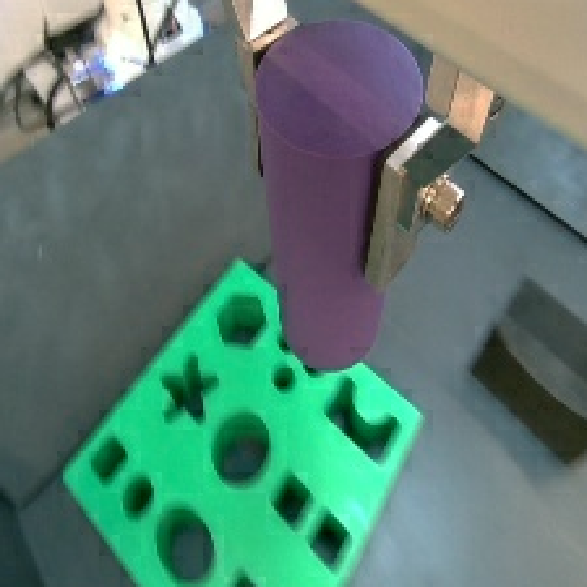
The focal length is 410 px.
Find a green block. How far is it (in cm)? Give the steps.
Pixel: (194, 512)
Edge pixels: (136, 384), (354, 566)
Apparent size = √((354 − 136)² + (566 − 384)²) = 284 px
Physical size ≈ 22.9 cm
Depth = focal length × physical size ÷ apparent size = 410 × 22.9 ÷ 284 = 33.1 cm
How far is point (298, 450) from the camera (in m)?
0.359
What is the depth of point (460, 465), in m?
0.405
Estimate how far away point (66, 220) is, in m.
0.389
